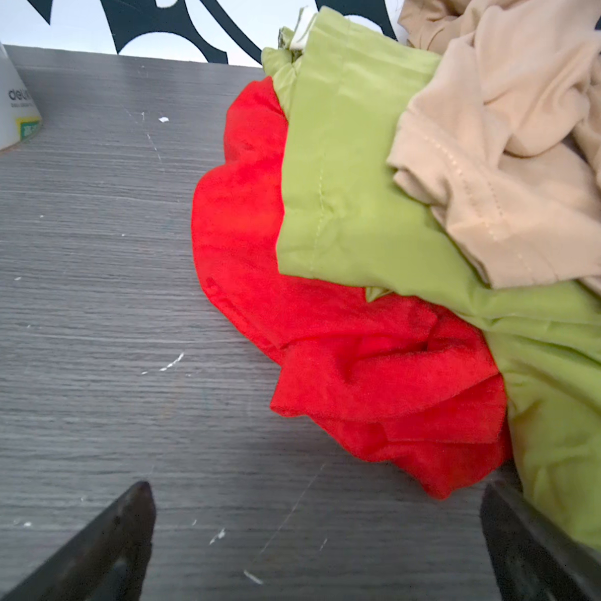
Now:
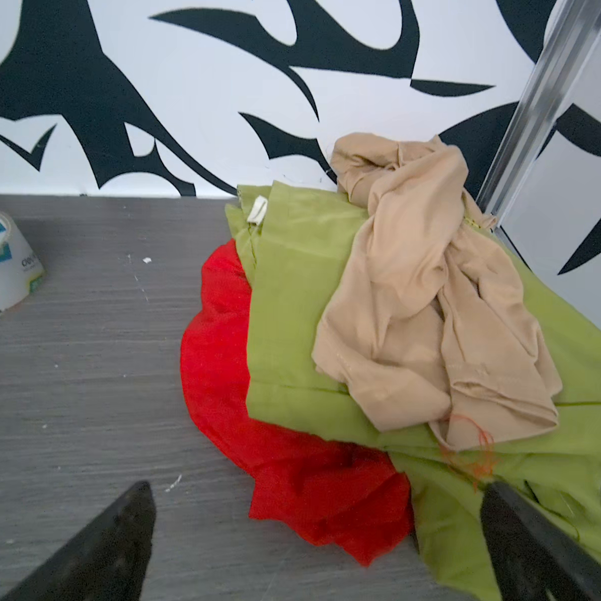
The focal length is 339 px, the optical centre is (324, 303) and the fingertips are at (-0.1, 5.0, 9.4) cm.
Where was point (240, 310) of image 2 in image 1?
[274, 150]
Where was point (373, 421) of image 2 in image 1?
[485, 271]
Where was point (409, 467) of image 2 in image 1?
[528, 358]
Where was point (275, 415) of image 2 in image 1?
[320, 263]
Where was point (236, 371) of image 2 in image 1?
[264, 226]
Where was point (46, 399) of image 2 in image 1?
[24, 250]
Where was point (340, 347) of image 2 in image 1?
[440, 137]
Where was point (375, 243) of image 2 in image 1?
[478, 58]
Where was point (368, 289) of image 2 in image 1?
[476, 91]
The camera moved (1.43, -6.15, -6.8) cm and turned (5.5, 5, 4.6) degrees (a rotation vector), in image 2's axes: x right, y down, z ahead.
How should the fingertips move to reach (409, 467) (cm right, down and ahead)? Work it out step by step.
In image 1: (528, 358)
Lens distortion: small, but non-square pixels can throw off triangulation
Depth ~ 19.8 cm
Right of the camera ~ 5.0 cm
Down from the camera ~ 9.0 cm
Offset = (right, down, depth) - fingertips = (5.0, 9.0, 19.8) - (-0.1, 5.0, 9.4) = (5.1, 4.0, 10.4) cm
Is that point where the fingertips would close? no
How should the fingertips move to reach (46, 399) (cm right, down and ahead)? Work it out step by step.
In image 1: (24, 250)
Lens distortion: small, but non-square pixels can throw off triangulation
Depth ~ 24.5 cm
Right of the camera ~ -20.1 cm
Down from the camera ~ 6.5 cm
Offset = (right, down, depth) - fingertips = (-20.1, 6.5, 24.5) - (-0.1, 5.0, 9.4) = (-20.0, 1.5, 15.1) cm
Is that point where the fingertips would close? no
